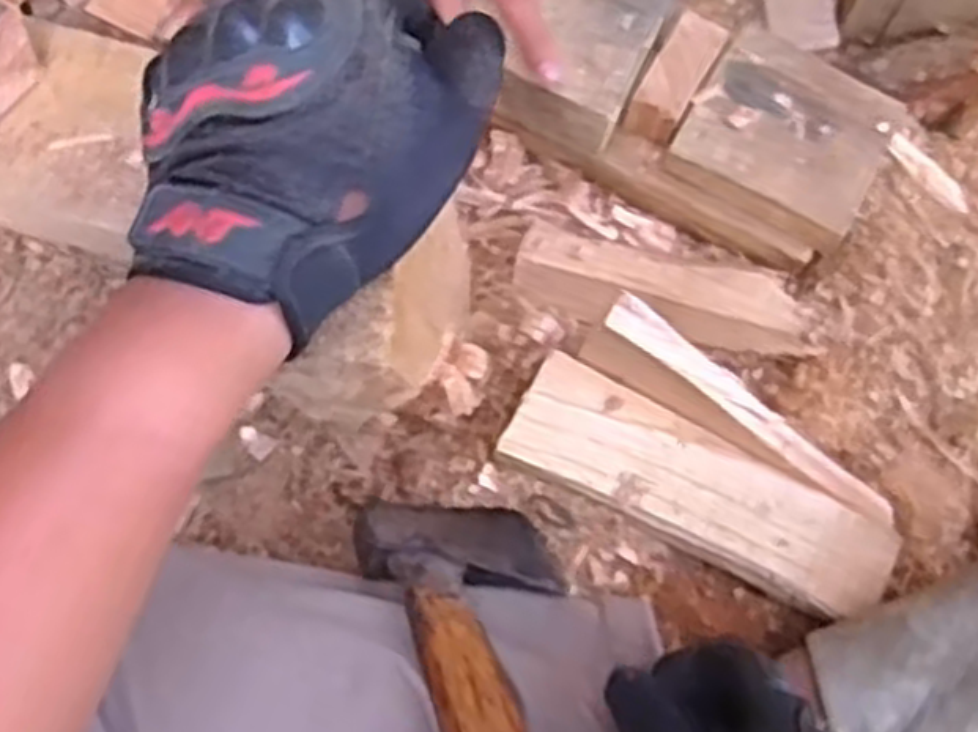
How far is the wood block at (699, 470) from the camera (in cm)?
63.3
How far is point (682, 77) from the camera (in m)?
0.619
